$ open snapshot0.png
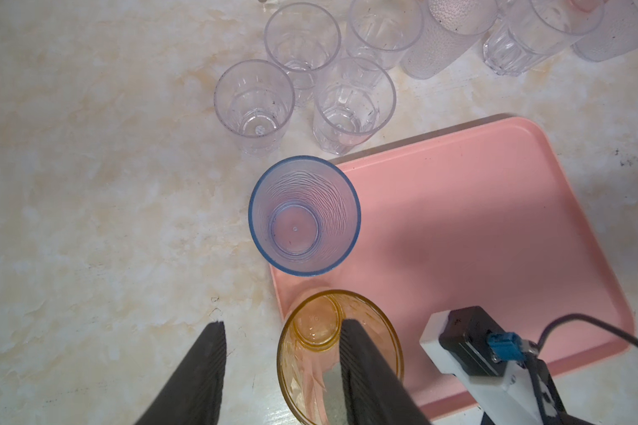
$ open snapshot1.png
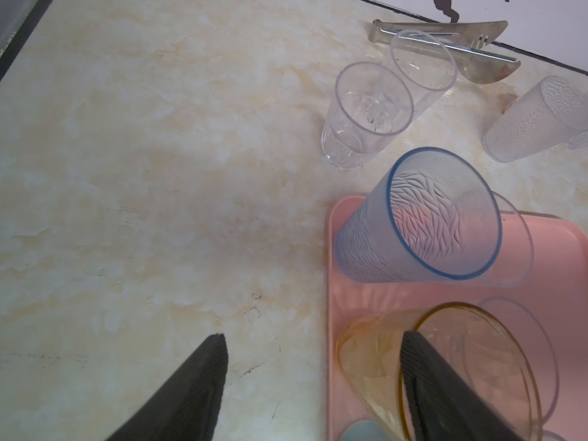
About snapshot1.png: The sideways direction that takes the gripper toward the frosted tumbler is right.
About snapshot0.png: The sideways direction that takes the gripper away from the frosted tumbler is left.
